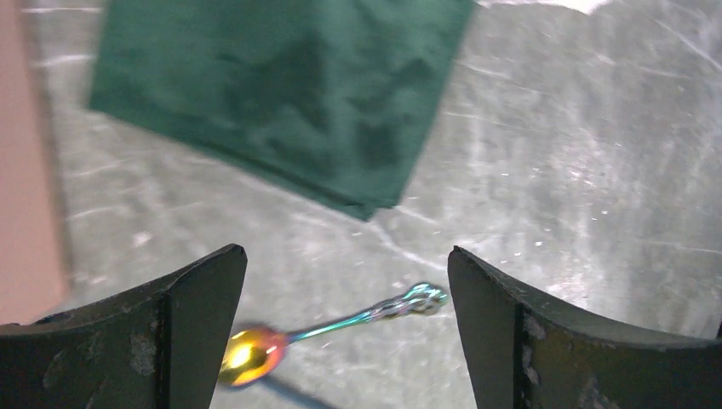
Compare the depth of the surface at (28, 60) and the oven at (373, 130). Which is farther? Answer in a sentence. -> I don't see any oven in this image.
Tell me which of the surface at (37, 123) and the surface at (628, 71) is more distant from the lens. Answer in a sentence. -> It would be the surface at (37, 123).
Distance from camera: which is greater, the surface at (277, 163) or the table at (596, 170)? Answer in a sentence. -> That would be the surface at (277, 163).
